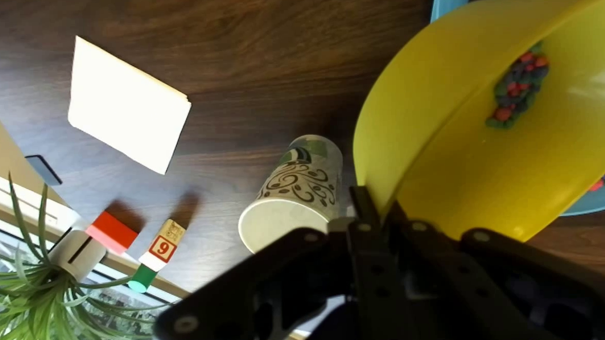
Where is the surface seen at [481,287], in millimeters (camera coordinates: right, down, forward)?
(43, 28, 90)

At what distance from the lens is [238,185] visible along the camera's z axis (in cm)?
45.2

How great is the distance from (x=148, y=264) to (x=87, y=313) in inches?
18.79

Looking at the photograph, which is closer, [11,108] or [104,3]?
[104,3]

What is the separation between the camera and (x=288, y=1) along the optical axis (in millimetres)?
307

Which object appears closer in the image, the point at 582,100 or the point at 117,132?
the point at 582,100

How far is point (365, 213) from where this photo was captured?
139 millimetres

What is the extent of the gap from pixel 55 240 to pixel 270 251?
104.6 centimetres

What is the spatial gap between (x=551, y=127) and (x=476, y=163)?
0.04 m

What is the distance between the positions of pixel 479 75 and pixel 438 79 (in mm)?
19

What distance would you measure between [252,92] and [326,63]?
81 mm

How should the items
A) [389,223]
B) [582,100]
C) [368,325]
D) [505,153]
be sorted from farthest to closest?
[505,153] > [582,100] > [389,223] > [368,325]

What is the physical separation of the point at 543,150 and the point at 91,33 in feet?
1.29

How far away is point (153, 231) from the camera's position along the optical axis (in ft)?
1.80

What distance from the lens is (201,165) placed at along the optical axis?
17.50 inches

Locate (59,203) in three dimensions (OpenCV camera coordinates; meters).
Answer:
(-0.575, 0.080, 0.890)

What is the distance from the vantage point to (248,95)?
14.61 inches

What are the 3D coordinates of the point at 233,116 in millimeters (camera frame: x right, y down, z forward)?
(-72, -56, 390)

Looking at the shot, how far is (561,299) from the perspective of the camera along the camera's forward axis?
100 mm

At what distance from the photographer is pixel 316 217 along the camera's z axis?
0.30 m

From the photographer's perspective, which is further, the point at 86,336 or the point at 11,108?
the point at 86,336

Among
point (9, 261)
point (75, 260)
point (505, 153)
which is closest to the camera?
point (505, 153)

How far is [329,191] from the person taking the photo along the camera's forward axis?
1.050 feet
